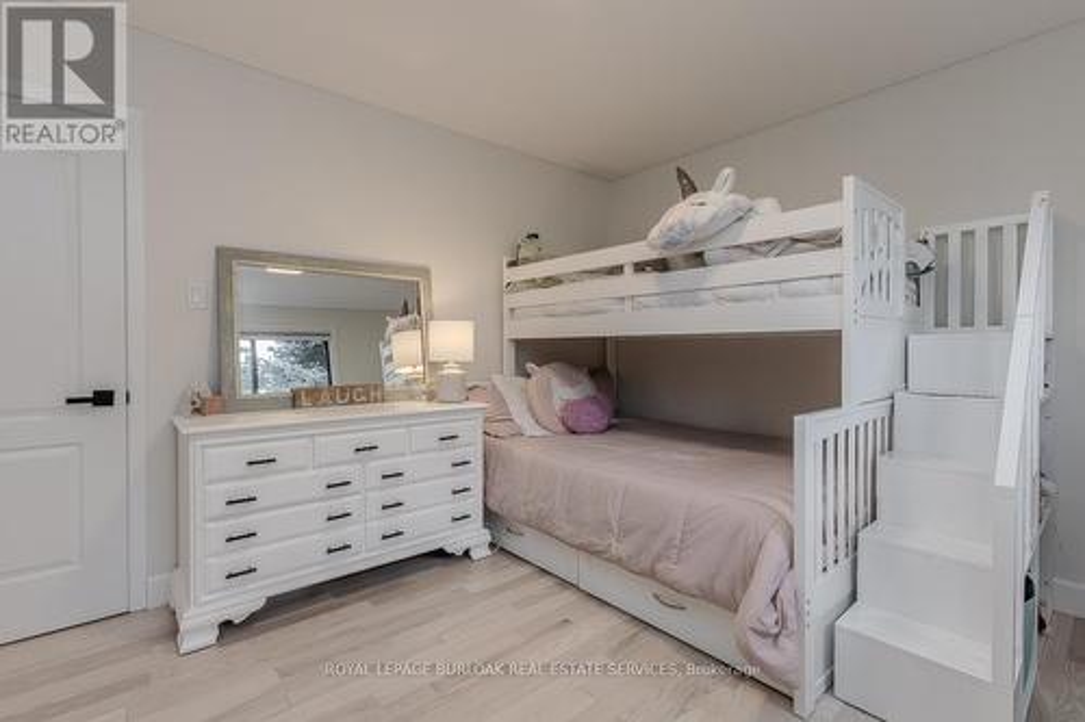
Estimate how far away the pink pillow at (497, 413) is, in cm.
291.8
